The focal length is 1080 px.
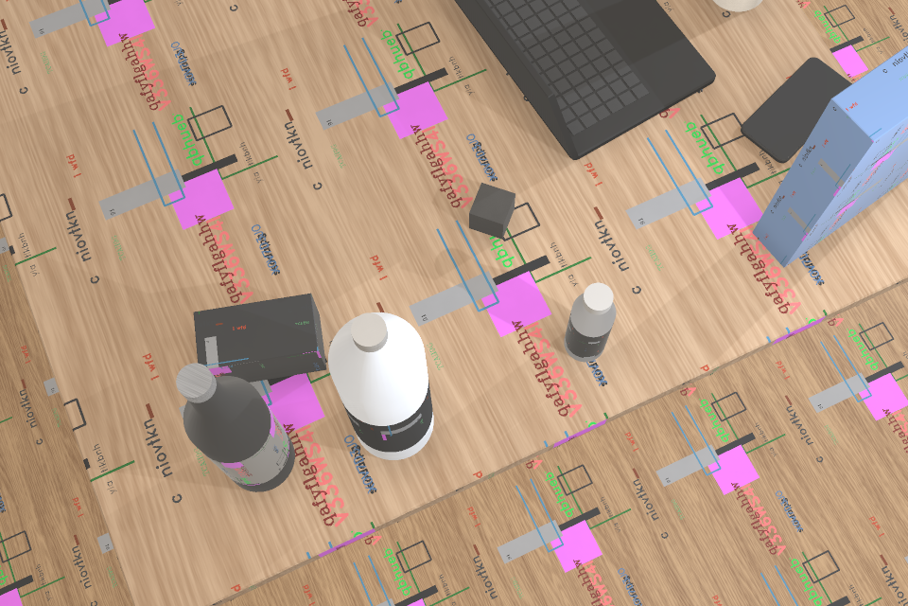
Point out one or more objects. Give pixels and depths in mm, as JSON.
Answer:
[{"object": "bottle", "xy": [235, 428], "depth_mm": 977}, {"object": "box", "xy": [261, 339], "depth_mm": 1157}]

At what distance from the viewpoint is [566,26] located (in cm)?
135.5

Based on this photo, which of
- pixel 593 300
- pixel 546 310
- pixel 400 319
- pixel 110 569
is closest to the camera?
pixel 400 319

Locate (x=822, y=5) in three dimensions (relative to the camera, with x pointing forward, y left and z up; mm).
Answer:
(2158, -736, 595)

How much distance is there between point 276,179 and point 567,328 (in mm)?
402

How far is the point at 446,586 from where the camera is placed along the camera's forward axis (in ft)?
5.83

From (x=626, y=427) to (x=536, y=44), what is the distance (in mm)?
771

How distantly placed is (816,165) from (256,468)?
0.63m

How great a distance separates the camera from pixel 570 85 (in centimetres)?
132.6

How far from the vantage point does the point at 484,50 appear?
53.54 inches

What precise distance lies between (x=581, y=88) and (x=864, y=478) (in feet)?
3.04

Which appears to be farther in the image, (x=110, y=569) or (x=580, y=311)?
(x=110, y=569)

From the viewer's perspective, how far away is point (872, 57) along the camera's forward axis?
6.935ft

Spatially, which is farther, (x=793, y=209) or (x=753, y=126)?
(x=753, y=126)

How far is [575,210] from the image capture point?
4.202ft

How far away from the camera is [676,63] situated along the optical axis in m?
1.33

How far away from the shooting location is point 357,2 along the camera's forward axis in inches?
54.65

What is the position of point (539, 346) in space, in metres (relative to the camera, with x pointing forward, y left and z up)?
(1.223, -0.097, -0.049)
